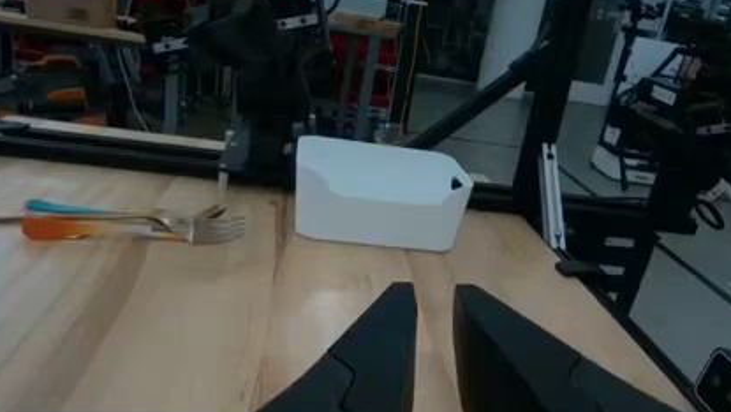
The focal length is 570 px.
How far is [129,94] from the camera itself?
301.2 cm

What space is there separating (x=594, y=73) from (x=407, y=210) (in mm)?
5022

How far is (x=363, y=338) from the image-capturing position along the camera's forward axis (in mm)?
79

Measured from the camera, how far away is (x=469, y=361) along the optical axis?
0.297 ft

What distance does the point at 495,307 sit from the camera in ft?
0.302

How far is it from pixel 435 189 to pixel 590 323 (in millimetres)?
264

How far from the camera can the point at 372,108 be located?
349.2 cm

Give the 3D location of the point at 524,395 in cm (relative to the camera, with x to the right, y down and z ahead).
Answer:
(1.9, 2.3, 6.7)

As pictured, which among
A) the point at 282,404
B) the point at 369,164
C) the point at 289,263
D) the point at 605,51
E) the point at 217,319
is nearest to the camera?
the point at 282,404

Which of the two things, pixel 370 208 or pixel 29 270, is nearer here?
pixel 29 270

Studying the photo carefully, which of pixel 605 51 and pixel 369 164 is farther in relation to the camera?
pixel 605 51

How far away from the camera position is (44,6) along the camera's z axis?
2.563 metres

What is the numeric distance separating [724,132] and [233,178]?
0.687 meters

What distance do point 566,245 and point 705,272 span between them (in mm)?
2898

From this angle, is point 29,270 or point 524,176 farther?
point 524,176

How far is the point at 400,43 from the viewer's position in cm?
340.0

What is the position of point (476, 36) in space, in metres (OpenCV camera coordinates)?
(0.982, -1.497, 5.010)

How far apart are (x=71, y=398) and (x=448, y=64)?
4962mm

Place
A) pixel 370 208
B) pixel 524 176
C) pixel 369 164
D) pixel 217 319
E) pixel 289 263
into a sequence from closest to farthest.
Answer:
pixel 217 319 → pixel 289 263 → pixel 370 208 → pixel 369 164 → pixel 524 176

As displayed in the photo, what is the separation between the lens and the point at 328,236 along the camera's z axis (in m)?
0.624

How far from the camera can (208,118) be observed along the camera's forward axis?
3670 millimetres

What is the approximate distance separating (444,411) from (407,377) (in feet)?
1.129

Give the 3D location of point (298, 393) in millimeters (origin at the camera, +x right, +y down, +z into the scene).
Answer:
(-8, 21, 64)
